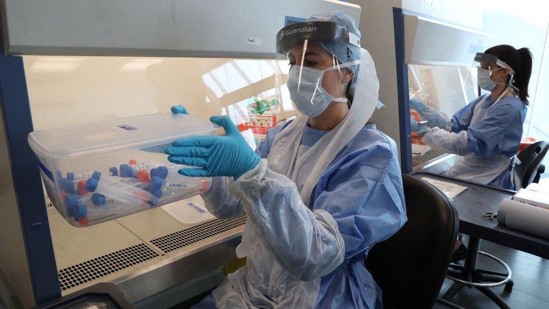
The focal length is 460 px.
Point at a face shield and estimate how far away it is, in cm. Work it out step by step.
Pixel: (315, 65)
Edges: (310, 21), (321, 112)
Span in pixels = √((321 − 310)² + (112 − 21)²) = 92 px
True span ≈ 23.5 cm
Distance = focal length × true span ÷ span in pixels = 460 × 23.5 ÷ 92 = 117.5 cm
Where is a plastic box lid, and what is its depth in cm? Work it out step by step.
Pixel: (116, 135)
Edges: (31, 145), (219, 126)
Span in pixels = √((219 − 31)² + (145 − 126)²) = 189 px
True span ≈ 38.8 cm
Distance = focal length × true span ÷ span in pixels = 460 × 38.8 ÷ 189 = 94.4 cm
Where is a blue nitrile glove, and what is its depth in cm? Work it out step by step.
Pixel: (215, 153)
Edges: (166, 153), (254, 152)
Span in pixels = √((254 − 166)² + (153 − 152)²) = 88 px
True span ≈ 17.5 cm
Distance = focal length × true span ÷ span in pixels = 460 × 17.5 ÷ 88 = 91.5 cm
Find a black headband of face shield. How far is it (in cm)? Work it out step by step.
Pixel: (312, 34)
Edges: (276, 37), (355, 35)
Span in pixels = √((355 − 276)² + (37 − 35)²) = 79 px
True span ≈ 19.6 cm
Distance = focal length × true span ÷ span in pixels = 460 × 19.6 ÷ 79 = 114.1 cm
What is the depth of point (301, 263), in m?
0.974
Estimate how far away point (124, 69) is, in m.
1.343
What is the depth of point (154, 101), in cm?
144.2
